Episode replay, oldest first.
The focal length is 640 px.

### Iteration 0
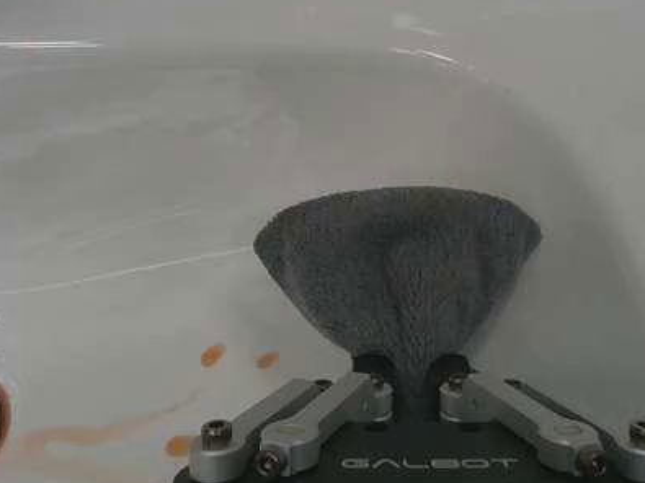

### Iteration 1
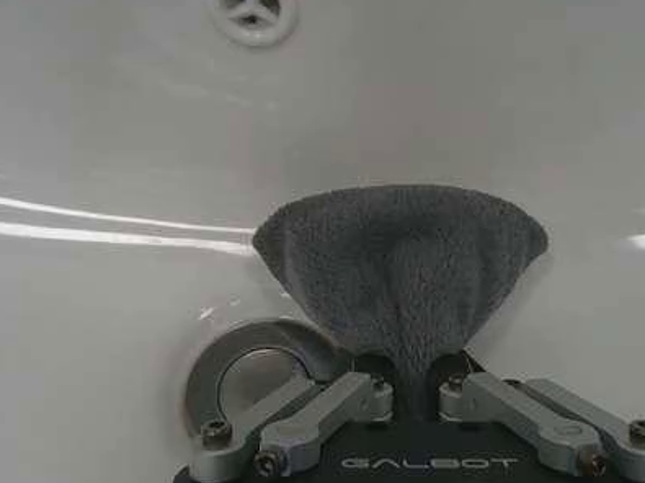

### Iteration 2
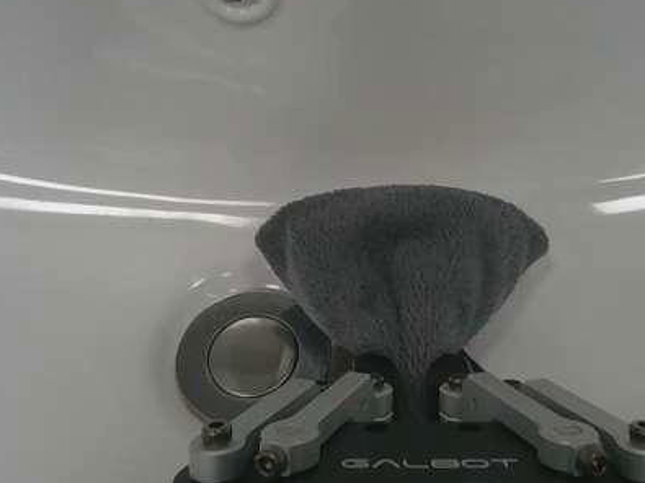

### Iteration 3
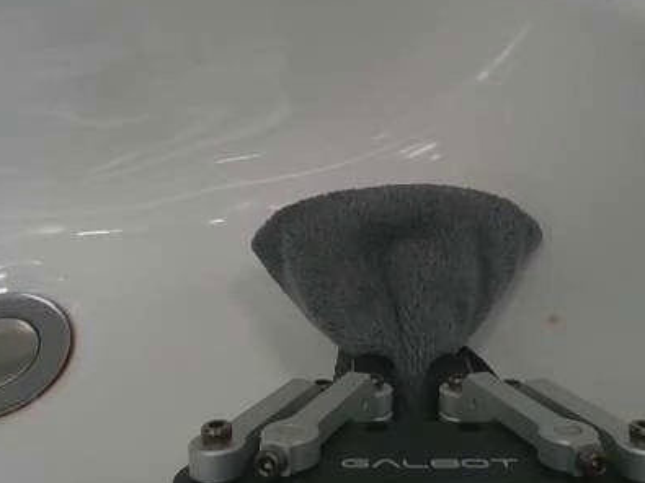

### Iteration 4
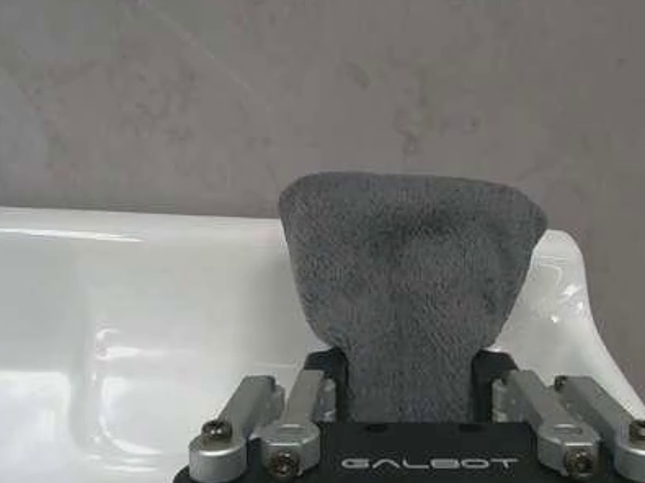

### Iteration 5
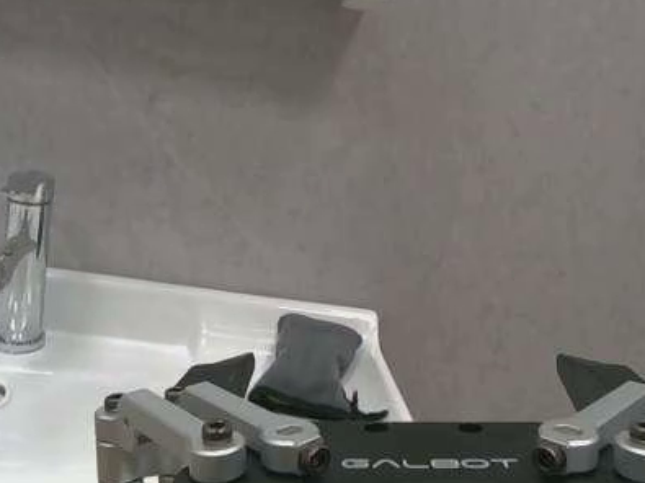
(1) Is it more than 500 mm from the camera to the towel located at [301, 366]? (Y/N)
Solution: Y
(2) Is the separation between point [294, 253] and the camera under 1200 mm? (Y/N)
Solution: Y
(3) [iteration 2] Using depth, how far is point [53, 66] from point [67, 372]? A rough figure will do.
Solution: Roughly 113 mm in a straight line.
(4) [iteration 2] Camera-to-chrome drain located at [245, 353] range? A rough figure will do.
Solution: Roughly 245 mm from the viewpoint.
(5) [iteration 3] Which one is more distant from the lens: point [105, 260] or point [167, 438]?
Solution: Point [105, 260], I'd say.
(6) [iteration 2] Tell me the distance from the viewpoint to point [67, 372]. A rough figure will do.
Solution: Around 246 mm.
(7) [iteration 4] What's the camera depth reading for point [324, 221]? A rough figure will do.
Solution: The camera is 193 mm from point [324, 221].
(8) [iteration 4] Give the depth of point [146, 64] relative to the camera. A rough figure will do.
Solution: Somewhere near 261 mm.
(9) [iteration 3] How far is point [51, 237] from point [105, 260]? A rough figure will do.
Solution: The distance is about 27 mm.
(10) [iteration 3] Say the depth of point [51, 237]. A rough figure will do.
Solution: Close to 296 mm.
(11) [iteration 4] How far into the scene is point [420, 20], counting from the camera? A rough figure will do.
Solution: It's about 257 mm away.
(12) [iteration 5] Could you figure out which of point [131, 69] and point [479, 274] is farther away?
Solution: I'd go with point [479, 274].
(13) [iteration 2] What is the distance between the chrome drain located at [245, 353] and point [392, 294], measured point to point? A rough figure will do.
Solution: Best guess: 87 mm.
